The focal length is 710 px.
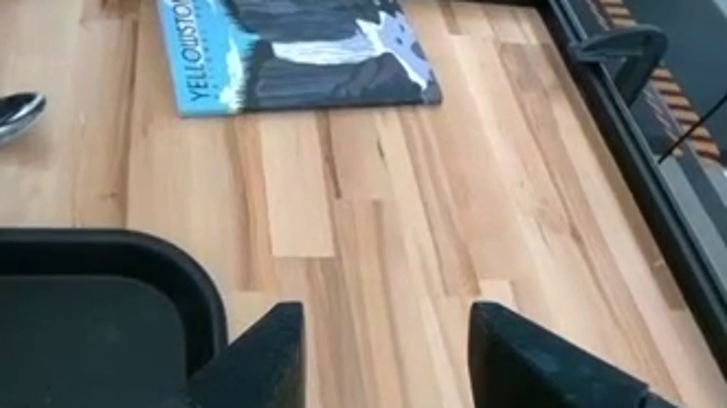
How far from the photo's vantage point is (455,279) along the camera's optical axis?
0.48 m

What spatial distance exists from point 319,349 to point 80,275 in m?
0.15

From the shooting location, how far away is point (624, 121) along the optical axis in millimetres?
618

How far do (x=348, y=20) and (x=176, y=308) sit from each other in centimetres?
32.5

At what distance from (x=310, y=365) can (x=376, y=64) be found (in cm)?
28.4

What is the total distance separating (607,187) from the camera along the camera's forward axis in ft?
1.91

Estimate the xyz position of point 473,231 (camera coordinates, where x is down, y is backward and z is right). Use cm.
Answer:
(2.0, -51.6, 7.8)

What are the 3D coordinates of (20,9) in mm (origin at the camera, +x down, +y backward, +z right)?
(-155, -554, -273)

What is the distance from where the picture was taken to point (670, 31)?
2.45 meters

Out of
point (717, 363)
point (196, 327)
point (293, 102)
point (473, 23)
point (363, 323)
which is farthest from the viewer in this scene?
point (473, 23)

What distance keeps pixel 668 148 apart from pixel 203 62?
1.71 meters

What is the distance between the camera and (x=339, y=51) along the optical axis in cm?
60.1

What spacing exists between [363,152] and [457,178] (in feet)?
0.24

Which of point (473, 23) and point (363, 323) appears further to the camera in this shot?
point (473, 23)

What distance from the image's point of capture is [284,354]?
84 mm

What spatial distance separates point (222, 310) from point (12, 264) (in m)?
0.12

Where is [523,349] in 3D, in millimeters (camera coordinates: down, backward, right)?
(18, -87, 19)

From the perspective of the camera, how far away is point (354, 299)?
45.5 cm

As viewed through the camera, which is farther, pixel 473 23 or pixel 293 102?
pixel 473 23

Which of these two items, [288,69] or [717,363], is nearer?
[717,363]

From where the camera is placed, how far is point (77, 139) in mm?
484

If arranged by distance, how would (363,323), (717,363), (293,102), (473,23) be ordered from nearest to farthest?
(363,323), (717,363), (293,102), (473,23)

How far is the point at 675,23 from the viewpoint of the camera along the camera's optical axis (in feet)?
8.22
